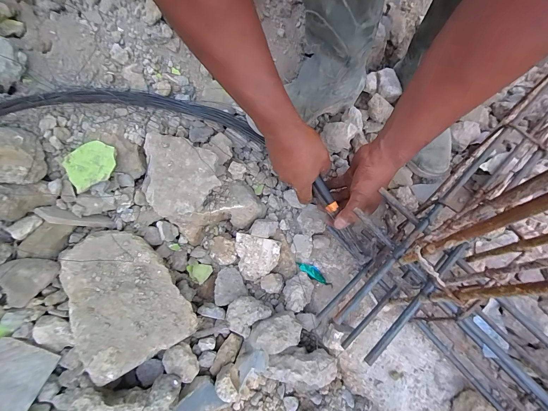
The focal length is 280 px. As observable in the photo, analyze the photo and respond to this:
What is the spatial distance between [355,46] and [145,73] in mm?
363

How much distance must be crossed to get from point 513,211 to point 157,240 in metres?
0.452

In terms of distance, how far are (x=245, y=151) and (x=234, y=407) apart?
433 millimetres

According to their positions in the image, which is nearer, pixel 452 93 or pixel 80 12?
pixel 452 93

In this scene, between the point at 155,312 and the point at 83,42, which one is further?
the point at 83,42

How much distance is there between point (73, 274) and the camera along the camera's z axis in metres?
0.379

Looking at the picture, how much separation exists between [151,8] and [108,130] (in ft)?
0.736

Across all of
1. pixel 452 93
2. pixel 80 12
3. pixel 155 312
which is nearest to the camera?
pixel 452 93

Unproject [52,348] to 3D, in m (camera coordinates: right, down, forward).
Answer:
(-0.311, 0.202, 0.390)

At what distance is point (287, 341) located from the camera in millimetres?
408

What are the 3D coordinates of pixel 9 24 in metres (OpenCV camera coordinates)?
(-0.395, -0.271, 0.413)

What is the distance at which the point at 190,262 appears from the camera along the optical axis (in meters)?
0.482

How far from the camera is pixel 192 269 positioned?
491 mm

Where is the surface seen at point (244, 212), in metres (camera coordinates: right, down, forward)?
(-0.052, 0.013, 0.496)

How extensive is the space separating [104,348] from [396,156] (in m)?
0.462

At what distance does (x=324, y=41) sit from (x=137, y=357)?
1.823 feet

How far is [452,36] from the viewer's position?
0.304 meters

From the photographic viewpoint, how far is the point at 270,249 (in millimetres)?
495

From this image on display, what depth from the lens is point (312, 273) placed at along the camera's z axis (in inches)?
19.31

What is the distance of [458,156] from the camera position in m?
0.579

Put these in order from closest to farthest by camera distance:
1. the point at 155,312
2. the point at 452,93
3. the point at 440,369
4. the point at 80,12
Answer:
the point at 452,93 < the point at 155,312 < the point at 440,369 < the point at 80,12

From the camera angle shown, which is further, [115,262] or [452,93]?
[115,262]

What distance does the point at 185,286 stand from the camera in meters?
0.465
